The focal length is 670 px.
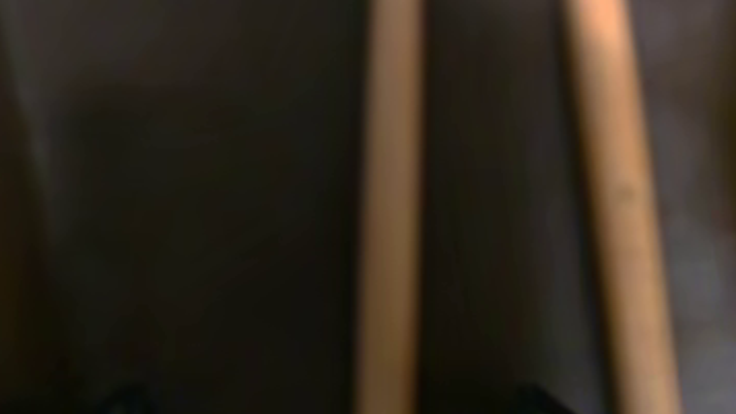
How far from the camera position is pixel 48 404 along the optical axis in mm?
94

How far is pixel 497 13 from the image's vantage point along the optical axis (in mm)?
100

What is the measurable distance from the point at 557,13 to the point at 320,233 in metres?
0.048

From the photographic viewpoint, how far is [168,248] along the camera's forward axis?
9.7 centimetres

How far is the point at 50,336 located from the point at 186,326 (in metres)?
0.020

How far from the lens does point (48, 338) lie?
95 millimetres

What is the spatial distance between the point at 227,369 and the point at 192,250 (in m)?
0.018

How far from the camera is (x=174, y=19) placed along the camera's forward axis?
9.9 cm

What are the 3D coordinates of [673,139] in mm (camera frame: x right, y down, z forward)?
(44, -10, 100)

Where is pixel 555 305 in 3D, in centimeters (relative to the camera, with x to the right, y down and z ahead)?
(2.7, 1.4, 9.9)

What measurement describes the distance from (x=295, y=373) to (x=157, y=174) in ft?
0.117

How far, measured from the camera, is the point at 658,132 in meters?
0.101

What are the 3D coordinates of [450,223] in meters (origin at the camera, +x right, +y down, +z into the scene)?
(0.012, 0.002, 0.100)

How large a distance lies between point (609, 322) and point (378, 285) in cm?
3.3

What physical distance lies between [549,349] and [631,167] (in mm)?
28

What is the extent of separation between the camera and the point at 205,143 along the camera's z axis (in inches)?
3.90

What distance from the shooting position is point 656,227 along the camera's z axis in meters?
0.100

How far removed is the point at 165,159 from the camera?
9.8 cm
